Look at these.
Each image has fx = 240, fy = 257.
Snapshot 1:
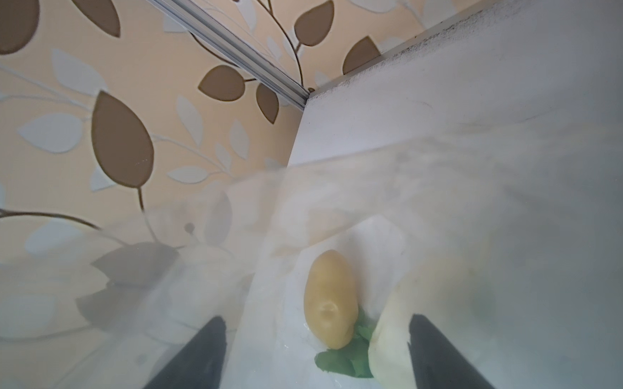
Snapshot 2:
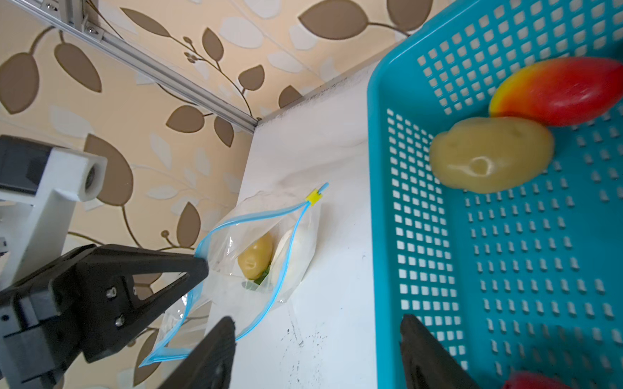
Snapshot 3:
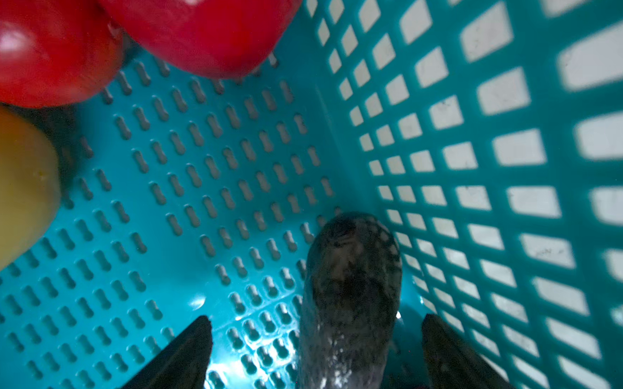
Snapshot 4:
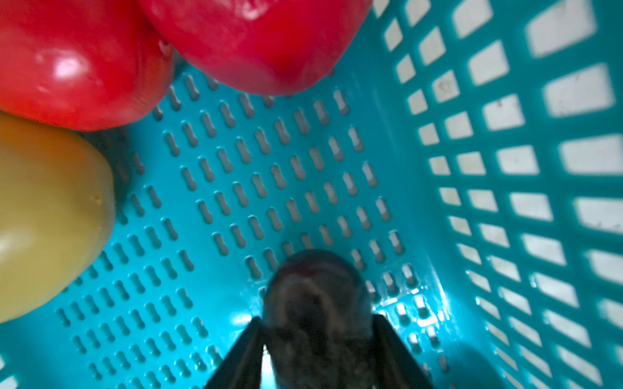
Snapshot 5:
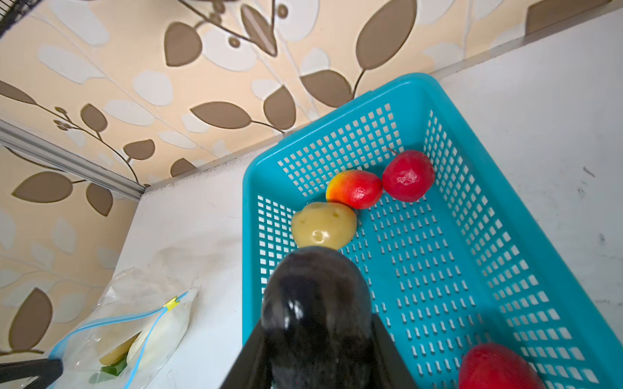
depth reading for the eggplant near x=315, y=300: 7 centimeters
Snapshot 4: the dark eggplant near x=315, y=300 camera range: 8 centimeters
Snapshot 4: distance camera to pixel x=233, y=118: 10 centimeters
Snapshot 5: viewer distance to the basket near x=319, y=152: 33 centimeters
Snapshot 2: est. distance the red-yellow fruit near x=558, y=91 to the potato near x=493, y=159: 6 centimeters
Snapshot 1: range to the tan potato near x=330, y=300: 24 centimeters
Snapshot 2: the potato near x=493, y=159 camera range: 20 centimeters
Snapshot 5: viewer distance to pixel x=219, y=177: 56 centimeters
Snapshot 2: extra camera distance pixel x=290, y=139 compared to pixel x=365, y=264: 23 centimeters
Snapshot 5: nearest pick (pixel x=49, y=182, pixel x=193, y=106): pixel x=193, y=106
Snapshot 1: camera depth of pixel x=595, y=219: 15 centimeters
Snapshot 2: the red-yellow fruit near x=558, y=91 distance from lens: 18 centimeters
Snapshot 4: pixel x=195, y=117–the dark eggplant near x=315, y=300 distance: 8 centimeters
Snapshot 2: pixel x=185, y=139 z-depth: 66 centimeters
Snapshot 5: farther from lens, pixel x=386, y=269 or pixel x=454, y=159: pixel x=386, y=269
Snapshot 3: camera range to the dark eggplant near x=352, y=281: 8 centimeters
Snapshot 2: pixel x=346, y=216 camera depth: 37 centimeters
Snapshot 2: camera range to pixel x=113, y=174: 56 centimeters
